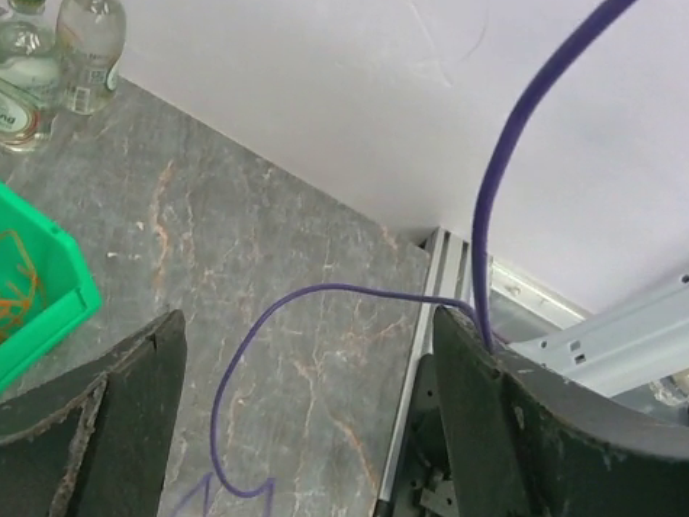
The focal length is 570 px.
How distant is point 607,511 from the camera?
0.063m

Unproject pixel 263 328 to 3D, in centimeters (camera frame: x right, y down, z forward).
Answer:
(-8.2, 7.0, 56.7)

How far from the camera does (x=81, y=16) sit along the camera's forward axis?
0.521 meters

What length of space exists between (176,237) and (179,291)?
64mm

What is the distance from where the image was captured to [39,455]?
0.223ft

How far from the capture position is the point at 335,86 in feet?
2.200

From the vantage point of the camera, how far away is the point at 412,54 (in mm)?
622

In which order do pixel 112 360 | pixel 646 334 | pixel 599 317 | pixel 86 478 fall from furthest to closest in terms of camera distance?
pixel 599 317
pixel 646 334
pixel 112 360
pixel 86 478

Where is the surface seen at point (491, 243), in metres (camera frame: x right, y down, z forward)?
(0.198, -0.021, 0.782)

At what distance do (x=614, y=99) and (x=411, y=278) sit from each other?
0.296m

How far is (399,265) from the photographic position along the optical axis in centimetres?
71.0

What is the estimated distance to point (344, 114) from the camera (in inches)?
27.30

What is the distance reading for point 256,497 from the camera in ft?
1.552

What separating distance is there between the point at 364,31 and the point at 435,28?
77 millimetres

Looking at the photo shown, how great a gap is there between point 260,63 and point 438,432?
459mm

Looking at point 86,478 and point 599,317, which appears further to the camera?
point 599,317

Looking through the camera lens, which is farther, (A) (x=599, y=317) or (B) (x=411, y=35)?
(B) (x=411, y=35)
